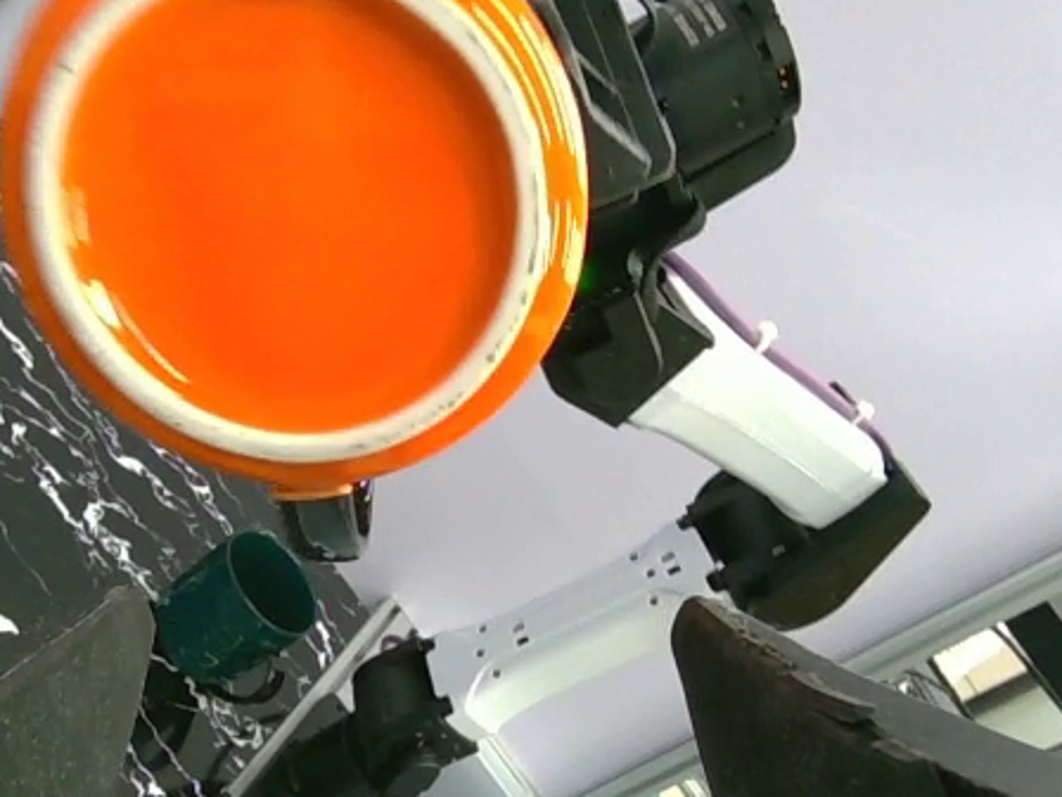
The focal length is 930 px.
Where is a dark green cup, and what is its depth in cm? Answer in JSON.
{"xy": [242, 603], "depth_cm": 62.4}
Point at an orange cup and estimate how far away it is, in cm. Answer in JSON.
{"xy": [295, 176], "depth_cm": 13.0}
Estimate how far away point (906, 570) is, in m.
0.834
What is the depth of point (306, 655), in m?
0.790
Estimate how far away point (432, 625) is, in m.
0.977
